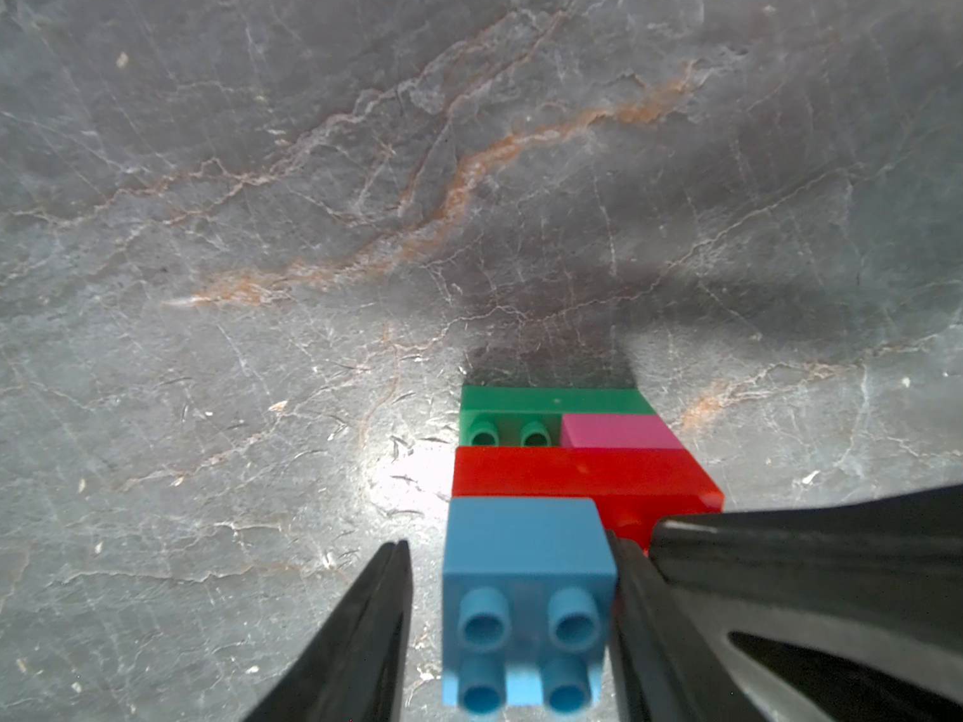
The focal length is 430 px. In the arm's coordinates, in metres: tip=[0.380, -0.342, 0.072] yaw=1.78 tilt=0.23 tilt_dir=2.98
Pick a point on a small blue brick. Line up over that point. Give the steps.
Small blue brick: pixel (520, 554)
Spot straight below the gripper: (501, 572)
Offset right in the picture ≈ 0.003 m
Offset up in the picture ≈ 0.015 m
Picture right, in the arm's axes = (cos(yaw), sin(yaw)) = (cos(1.78), sin(1.78)) = (-0.208, 0.978)
Picture up, in the arm's axes = (-sin(yaw), cos(yaw)) = (-0.978, -0.208)
Move = offset right * picture right + offset up * picture up = 0.003 * (-0.208, 0.978) + 0.015 * (-0.978, -0.208) = (-0.015, 0.000) m
New position = tip + move = (0.380, -0.342) + (-0.015, 0.000) = (0.365, -0.342) m
Length of the move = sqrt((-0.015)^2 + 0.000^2) = 0.015 m
Lined up before the move (within 0.02 m)? 0.015 < 0.02, so yes
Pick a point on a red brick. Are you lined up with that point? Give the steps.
Red brick: pixel (577, 474)
Spot straight below the gripper: (501, 572)
Offset right in the picture ≈ 0.020 m
Offset up in the picture ≈ 0.015 m
Picture right, in the arm's axes = (cos(yaw), sin(yaw)) = (cos(1.78), sin(1.78)) = (-0.208, 0.978)
Picture up, in the arm's axes = (-sin(yaw), cos(yaw)) = (-0.978, -0.208)
Move = offset right * picture right + offset up * picture up = 0.020 * (-0.208, 0.978) + 0.015 * (-0.978, -0.208) = (-0.019, 0.016) m
New position = tip + move = (0.380, -0.342) + (-0.019, 0.016) = (0.361, -0.326) m
Length of the move = sqrt((-0.019)^2 + 0.016^2) = 0.025 m
Lined up (within 0.02 m)? 0.025 >= 0.02, so no
